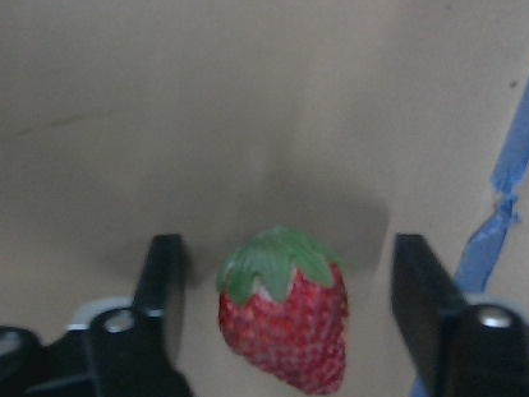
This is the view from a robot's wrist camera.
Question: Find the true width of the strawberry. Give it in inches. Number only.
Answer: 1.1

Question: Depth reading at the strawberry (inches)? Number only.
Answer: 5.0

